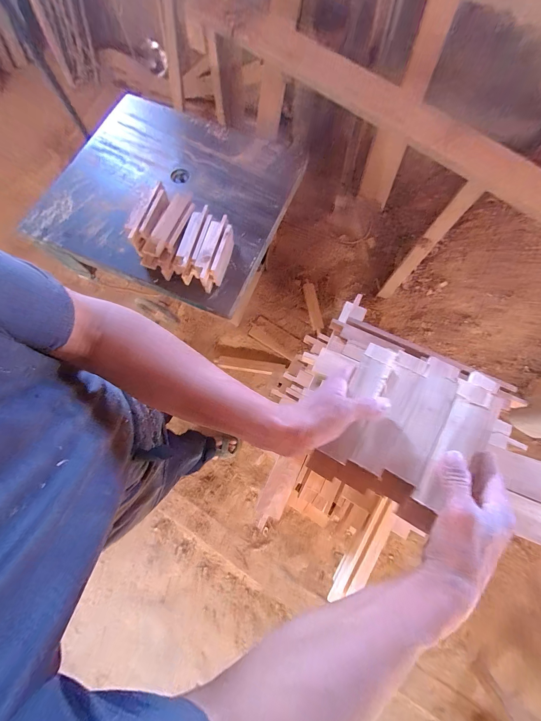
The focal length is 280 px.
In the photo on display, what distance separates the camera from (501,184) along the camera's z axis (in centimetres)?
84.1

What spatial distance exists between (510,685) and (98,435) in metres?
1.906

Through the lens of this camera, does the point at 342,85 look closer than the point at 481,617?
Yes

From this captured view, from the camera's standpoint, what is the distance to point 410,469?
30.1cm

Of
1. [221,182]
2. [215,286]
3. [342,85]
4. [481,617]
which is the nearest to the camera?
[215,286]

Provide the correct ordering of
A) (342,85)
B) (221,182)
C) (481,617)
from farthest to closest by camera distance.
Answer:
(481,617), (342,85), (221,182)

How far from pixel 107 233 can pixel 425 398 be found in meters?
0.851

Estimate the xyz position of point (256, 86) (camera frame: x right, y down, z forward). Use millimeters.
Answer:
(-89, -1759, 1768)

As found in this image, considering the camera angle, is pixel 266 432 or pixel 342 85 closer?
pixel 266 432

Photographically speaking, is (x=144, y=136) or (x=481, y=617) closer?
(x=144, y=136)

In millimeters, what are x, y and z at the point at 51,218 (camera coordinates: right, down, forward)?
(-613, -398, 769)

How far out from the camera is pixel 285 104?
5.669ft

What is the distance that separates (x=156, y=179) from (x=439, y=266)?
1.329 m

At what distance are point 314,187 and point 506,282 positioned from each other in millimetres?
1221

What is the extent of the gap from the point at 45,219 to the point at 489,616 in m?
2.134

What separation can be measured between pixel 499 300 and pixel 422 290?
1.087 feet

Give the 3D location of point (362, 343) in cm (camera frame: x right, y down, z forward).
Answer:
(18.9, -3.5, 56.5)

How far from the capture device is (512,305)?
4.186 ft

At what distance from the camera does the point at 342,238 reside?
5.228ft

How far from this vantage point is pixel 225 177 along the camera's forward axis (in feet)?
2.710

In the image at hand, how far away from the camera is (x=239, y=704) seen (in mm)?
218

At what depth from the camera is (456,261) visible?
4.449 ft

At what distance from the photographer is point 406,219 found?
1.569m
